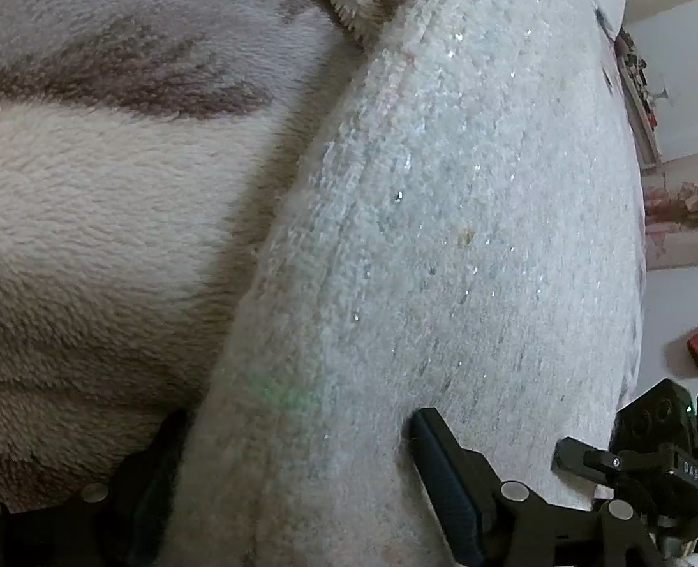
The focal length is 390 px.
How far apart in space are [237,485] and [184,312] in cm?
4.4

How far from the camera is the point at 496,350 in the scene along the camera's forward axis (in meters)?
0.135

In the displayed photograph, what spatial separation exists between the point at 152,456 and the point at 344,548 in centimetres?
5.3

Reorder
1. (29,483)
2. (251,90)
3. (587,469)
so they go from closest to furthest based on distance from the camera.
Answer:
(29,483) < (251,90) < (587,469)

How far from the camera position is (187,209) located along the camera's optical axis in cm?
9.3

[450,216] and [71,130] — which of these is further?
[450,216]

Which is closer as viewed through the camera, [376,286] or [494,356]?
[376,286]

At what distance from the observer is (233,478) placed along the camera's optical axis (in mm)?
76

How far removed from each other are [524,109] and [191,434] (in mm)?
181

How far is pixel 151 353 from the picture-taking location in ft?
0.277

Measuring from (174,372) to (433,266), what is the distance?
0.077 meters

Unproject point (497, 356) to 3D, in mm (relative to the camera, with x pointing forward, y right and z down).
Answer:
(135, 55, 26)

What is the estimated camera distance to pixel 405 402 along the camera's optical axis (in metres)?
0.104

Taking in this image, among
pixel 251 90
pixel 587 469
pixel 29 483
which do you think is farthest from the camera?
pixel 587 469

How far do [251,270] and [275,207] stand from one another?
0.067ft

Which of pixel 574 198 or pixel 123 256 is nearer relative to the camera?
pixel 123 256

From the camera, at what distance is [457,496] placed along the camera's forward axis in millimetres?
79

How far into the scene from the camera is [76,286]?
73 mm

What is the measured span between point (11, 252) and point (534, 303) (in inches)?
7.04

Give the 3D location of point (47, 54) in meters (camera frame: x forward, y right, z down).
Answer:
(0.067, -0.077, -0.064)

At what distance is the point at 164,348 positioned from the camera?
86 mm

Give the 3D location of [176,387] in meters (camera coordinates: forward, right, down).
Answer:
(0.088, -0.043, 0.026)

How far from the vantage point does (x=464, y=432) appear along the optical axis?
12.2cm
